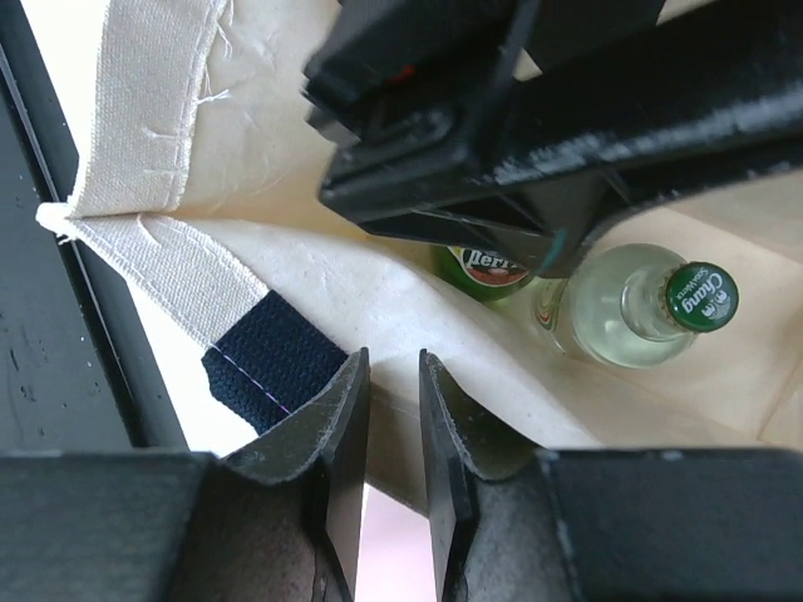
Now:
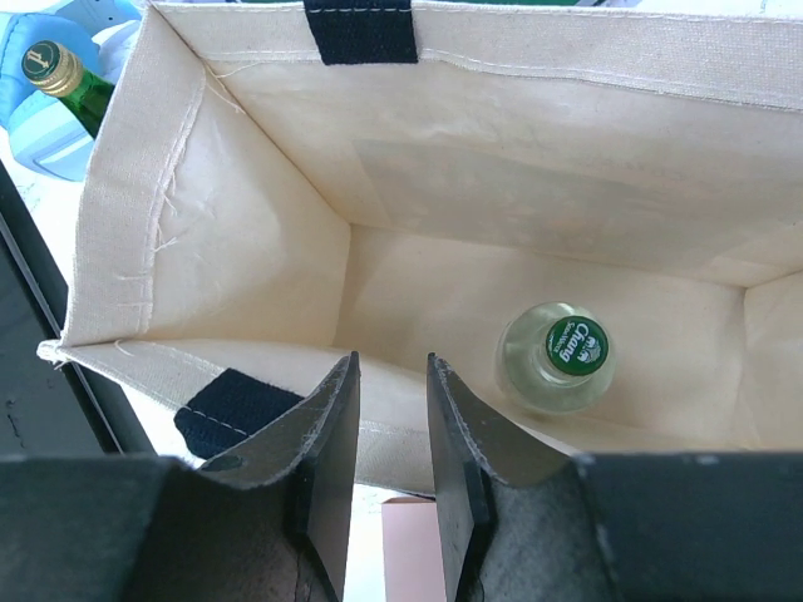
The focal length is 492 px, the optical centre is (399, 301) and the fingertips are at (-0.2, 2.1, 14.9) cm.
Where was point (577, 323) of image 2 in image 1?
[711, 271]
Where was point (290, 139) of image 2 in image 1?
out of view
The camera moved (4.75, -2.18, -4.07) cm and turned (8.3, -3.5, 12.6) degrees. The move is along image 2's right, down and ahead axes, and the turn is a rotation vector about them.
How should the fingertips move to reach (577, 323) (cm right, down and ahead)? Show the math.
In image 1: (711, 271)
Lens distortion: small
With the camera's turn undone = (711, 271) rotated by (-8.3, 3.5, -12.6) degrees = (745, 269)
Disparity in x = 745 − 577 = 168 px
Pixels from centre = 745 − 399 = 346 px
Depth = (focal length × move right − pixels from centre × move ahead) ÷ disparity = (492 × 4.75 − 346 × (-4.07)) ÷ 168 = (2337 − (-1408.22)) ÷ 168 = 3745.22 ÷ 168 = 22.3 cm
Right of the camera = (x − centre x) × depth ÷ focal length = (577 − 399) × 22.3 ÷ 492 = 8.1 cm
Down from the camera = (y − centre y) × depth ÷ focal length = (323 − 301) × 22.3 ÷ 492 = 1.0 cm
Offset = (right, down, depth) − fingertips = (8.1, 1.0, 22.3) − (-0.2, 2.1, 14.9) = (8.3, -1.1, 7.4) cm
If I closed now, would that point be between the fingertips? no
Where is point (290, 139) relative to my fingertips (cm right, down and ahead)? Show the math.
In image 1: out of view, so can't triangulate
Estimated depth ≈ 26.2 cm
Right of the camera = (x − centre x) × depth ÷ focal length = (290 − 399) × 26.2 ÷ 492 = -5.8 cm
Down from the camera = (y − centre y) × depth ÷ focal length = (139 − 301) × 26.2 ÷ 492 = -8.6 cm
Offset = (right, down, depth) − fingertips = (-5.8, -8.6, 26.2) − (-0.2, 2.1, 14.9) = (-5.6, -10.7, 11.3) cm
If I closed now, would that point be between the fingertips? no
